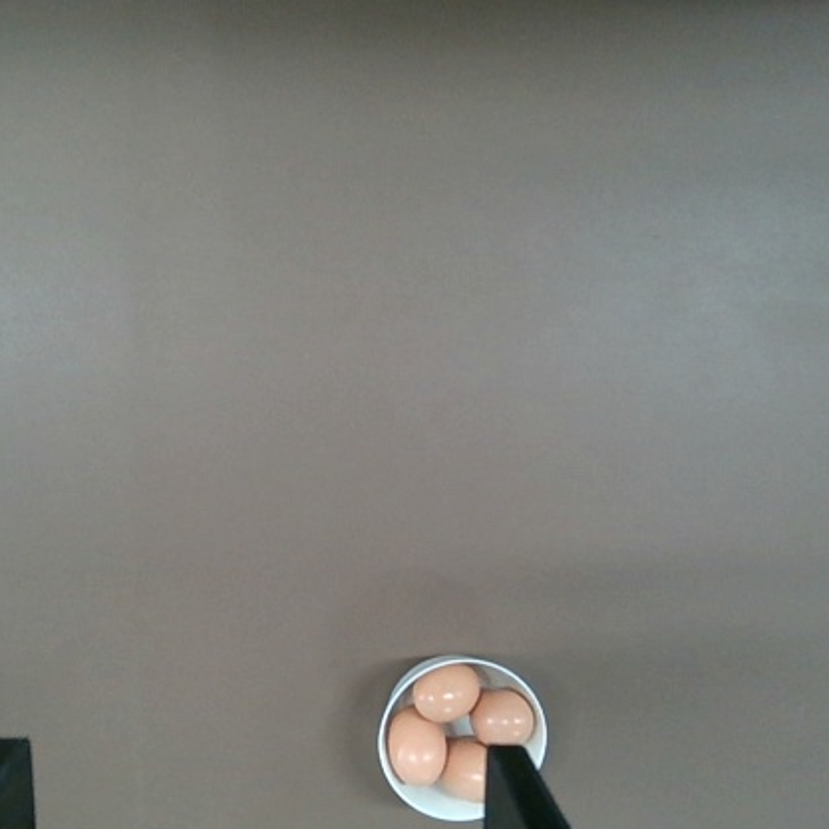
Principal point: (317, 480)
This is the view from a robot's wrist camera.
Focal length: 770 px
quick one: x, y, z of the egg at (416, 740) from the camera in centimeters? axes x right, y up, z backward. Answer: (6.9, -18.0, -53.2)
